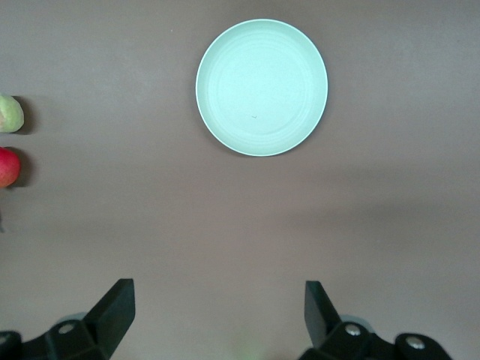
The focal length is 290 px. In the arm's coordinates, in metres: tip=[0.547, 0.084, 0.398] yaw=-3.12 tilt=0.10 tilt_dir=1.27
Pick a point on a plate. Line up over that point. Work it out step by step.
Plate: pixel (262, 84)
Where the gripper would land: (240, 168)
Offset right in the image ≈ 0.040 m
Offset up in the image ≈ 0.152 m
Image right, in the arm's axes = (cos(yaw), sin(yaw)) = (cos(-3.12), sin(-3.12)) = (-1.000, -0.022)
Image up, in the arm's axes = (-sin(yaw), cos(yaw)) = (0.022, -1.000)
Move = offset right × image right + offset up × image up = 0.040 × (-1.000, -0.022) + 0.152 × (0.022, -1.000) = (-0.037, -0.153) m
Target = tip + move = (0.547, 0.084) + (-0.037, -0.153) = (0.510, -0.069) m
Distance to move = √((-0.037)² + (-0.153)²) = 0.157 m
Already lined up (within 0.02 m)? 0.157 ≥ 0.02, so no
